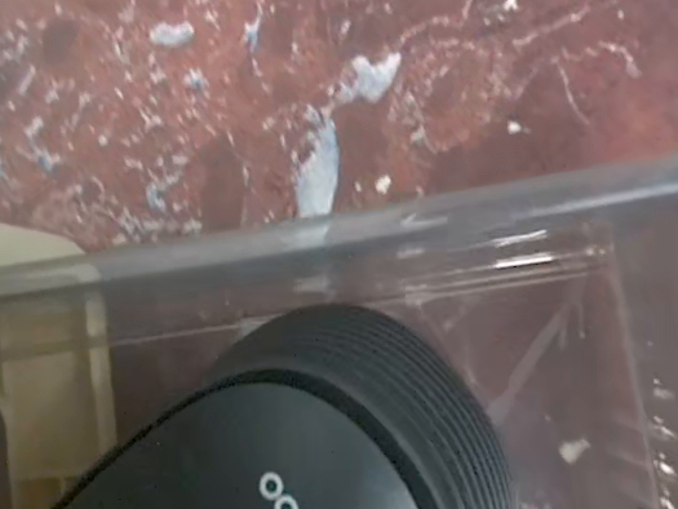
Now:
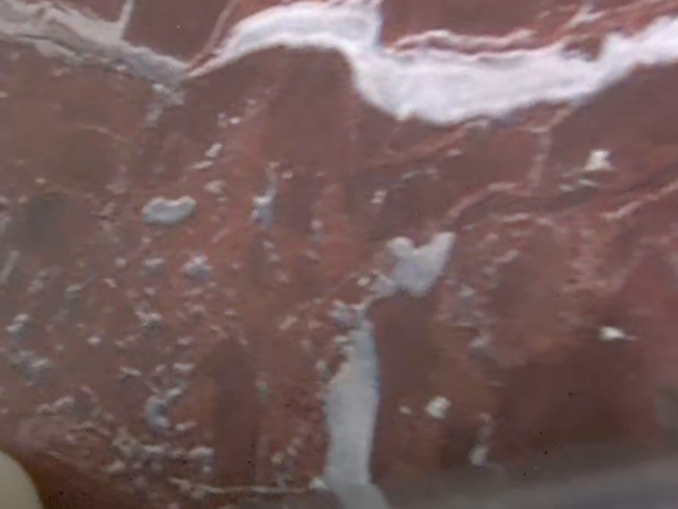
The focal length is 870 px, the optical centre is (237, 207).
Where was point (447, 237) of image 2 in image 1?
[396, 57]
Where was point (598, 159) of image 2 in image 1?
[511, 1]
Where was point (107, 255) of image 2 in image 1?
[117, 71]
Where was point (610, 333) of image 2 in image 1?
[513, 127]
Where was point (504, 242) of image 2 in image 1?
[439, 61]
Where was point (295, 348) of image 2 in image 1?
[273, 143]
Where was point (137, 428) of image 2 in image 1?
[138, 209]
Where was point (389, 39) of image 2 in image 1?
out of view
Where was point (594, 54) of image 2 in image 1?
out of view
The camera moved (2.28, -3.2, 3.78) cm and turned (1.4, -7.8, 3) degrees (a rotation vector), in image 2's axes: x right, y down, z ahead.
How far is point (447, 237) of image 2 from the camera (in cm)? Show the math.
Match in image 1: (396, 57)
Lens distortion: small, but non-square pixels can throw off triangulation
Depth ≈ 14.0 cm
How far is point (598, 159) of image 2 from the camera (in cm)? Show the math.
Match in image 1: (511, 1)
Lens distortion: small, but non-square pixels can throw off triangulation
Depth ≈ 13.2 cm
